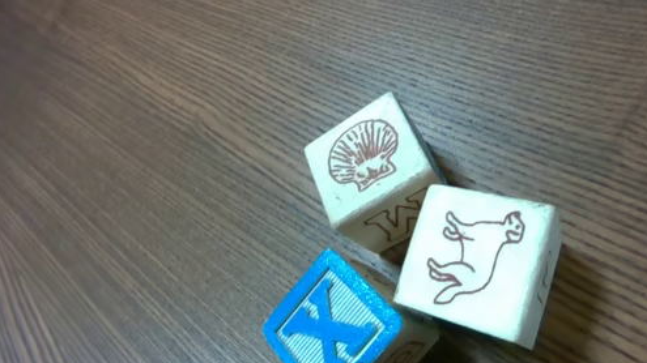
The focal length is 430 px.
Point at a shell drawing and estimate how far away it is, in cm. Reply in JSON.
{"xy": [361, 165], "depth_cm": 11.2}
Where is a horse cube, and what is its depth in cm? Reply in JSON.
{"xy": [480, 263], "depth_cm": 9.2}
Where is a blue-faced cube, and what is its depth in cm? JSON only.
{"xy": [335, 328], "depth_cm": 10.2}
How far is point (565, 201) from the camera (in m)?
0.117
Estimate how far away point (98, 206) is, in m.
0.215
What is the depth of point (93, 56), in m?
0.263
